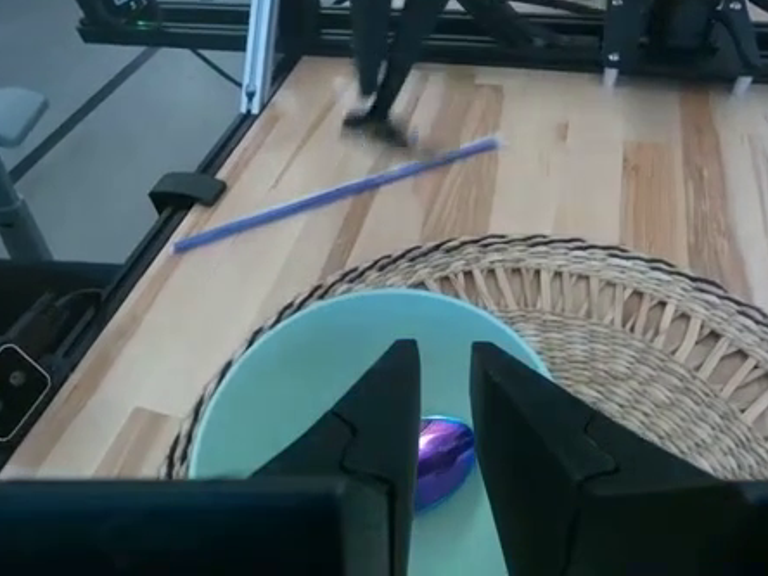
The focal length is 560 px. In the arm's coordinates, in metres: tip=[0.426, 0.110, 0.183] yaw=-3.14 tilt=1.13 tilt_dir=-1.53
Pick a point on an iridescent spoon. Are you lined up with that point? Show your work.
Iridescent spoon: pixel (447, 438)
Spot straight below the gripper: below the picture
Gap right in the picture: about 0.002 m
Gap up in the picture: about 0.064 m
Picture right, in the arm's axes = (cos(yaw), sin(yaw)) = (cos(-3.14), sin(-3.14)) = (-1.000, -0.002)
Picture up, in the arm's axes = (-sin(yaw), cos(yaw)) = (0.002, -1.000)
Move = gap right * picture right + gap up * picture up = 0.002 * (-1.000, -0.002) + 0.064 * (0.002, -1.000) = (-0.002, -0.064) m
New position = tip + move = (0.426, 0.110) + (-0.002, -0.064) = (0.424, 0.046) m
Distance to move = sqrt((-0.002)^2 + (-0.064)^2) = 0.064 m
Lined up (within 0.02 m)? 0.064 >= 0.02, so no
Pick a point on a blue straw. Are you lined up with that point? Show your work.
Blue straw: pixel (485, 144)
Spot straight below the gripper: below the picture
Gap right in the picture: about 0.053 m
Gap up in the picture: about 0.337 m
Picture right, in the arm's axes = (cos(yaw), sin(yaw)) = (cos(-3.14), sin(-3.14)) = (-1.000, -0.002)
Picture up, in the arm's axes = (-sin(yaw), cos(yaw)) = (0.002, -1.000)
Move = gap right * picture right + gap up * picture up = 0.053 * (-1.000, -0.002) + 0.337 * (0.002, -1.000) = (-0.052, -0.337) m
New position = tip + move = (0.426, 0.110) + (-0.052, -0.337) = (0.374, -0.227) m
Distance to move = sqrt((-0.052)^2 + (-0.337)^2) = 0.341 m
Lined up (within 0.02 m)? 0.341 >= 0.02, so no
